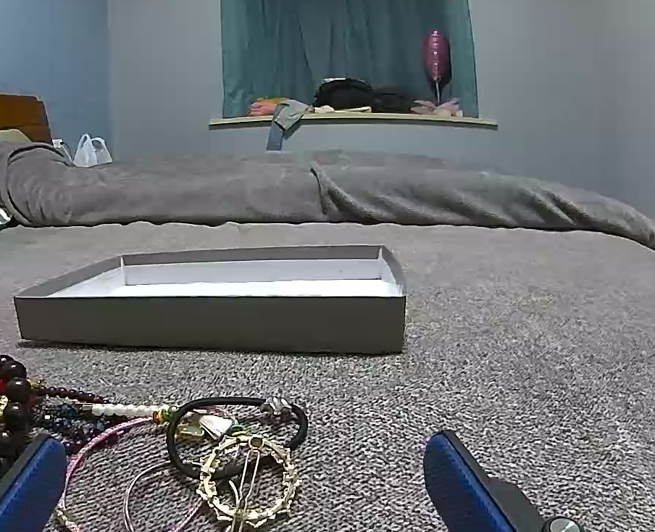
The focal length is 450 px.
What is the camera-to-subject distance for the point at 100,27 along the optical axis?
225.2 centimetres

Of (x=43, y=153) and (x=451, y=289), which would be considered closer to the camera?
(x=451, y=289)

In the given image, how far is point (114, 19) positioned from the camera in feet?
7.64

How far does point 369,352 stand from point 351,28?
9.992 ft

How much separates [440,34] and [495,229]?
234.8 centimetres

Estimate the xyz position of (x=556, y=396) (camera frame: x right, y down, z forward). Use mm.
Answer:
(127, 65, 211)

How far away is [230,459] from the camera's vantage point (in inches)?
6.57

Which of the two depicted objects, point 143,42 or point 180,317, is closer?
point 180,317

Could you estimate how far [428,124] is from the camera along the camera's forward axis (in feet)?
7.75

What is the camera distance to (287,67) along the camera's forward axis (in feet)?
9.39

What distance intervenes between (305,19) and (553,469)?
10.505ft

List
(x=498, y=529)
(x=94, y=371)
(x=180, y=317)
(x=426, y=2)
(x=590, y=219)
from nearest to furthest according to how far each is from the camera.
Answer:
1. (x=498, y=529)
2. (x=94, y=371)
3. (x=180, y=317)
4. (x=590, y=219)
5. (x=426, y=2)

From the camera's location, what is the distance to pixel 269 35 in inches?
108.63

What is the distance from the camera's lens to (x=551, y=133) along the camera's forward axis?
7.417 feet

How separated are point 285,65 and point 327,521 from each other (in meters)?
3.10

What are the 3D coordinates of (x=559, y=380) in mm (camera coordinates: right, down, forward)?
(136, 59, 225)

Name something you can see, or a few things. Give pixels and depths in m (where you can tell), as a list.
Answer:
- black hair tie (238,432)
- rolled grey duvet (245,196): 0.941 m
- gold ring clip (249,485)

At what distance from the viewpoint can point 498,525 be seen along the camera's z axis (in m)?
0.07
